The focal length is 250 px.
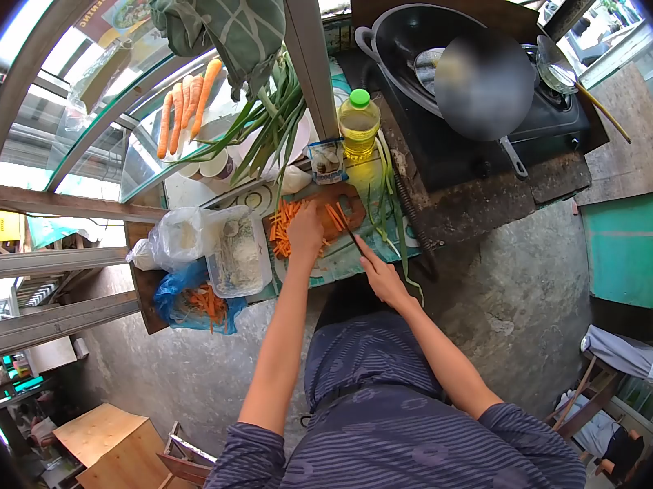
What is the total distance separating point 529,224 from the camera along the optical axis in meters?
1.349

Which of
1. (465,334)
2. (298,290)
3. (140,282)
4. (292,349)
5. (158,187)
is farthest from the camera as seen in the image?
(465,334)

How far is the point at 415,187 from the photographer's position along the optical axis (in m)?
0.565

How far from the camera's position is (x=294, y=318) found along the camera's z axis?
0.382 metres

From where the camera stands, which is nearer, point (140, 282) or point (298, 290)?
point (298, 290)

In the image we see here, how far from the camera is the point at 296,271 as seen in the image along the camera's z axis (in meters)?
0.429

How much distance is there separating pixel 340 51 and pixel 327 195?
453mm

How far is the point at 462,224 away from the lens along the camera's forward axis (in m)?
0.556

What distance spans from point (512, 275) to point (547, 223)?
0.565m

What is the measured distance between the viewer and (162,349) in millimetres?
1623

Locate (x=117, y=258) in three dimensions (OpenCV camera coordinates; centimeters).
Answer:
(-49.7, 3.5, 44.1)

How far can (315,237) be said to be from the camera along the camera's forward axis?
1.520ft

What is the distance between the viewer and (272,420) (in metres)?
0.246

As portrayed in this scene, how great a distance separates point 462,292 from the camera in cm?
137.5

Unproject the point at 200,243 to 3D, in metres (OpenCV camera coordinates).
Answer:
(-0.276, -0.002, 0.503)

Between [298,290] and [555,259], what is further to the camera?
[555,259]

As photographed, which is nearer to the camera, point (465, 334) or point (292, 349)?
point (292, 349)

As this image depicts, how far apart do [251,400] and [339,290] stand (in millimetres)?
558

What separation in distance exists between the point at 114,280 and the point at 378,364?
2.369m

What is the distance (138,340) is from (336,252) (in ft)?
7.033

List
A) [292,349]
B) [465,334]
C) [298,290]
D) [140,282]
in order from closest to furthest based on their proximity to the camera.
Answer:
[292,349] < [298,290] < [140,282] < [465,334]

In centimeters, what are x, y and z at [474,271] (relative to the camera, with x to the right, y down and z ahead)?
(91.1, 17.0, 135.0)

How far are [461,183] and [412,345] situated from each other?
0.411 metres
